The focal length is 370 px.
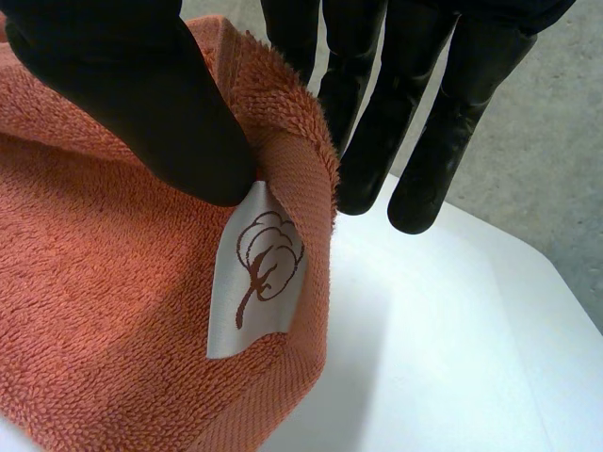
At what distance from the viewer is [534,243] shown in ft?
2.024

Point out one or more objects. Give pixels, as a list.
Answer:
- white label [255,273]

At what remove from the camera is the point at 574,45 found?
51.2cm

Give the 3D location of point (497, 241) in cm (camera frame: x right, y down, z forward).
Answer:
(29.4, 2.8, 54.5)

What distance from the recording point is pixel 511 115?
56.6 cm

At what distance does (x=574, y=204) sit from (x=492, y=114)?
193mm

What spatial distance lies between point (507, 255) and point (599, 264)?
21.7cm

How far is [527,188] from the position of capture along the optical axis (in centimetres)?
59.3

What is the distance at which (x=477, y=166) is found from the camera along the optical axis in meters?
0.605

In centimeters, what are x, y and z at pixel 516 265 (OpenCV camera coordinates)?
(29.4, 5.7, 49.5)

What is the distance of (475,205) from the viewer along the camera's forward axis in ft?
2.052

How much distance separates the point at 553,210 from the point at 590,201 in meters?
0.049

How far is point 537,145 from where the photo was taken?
22.35 inches

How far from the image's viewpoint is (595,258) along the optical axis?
593mm
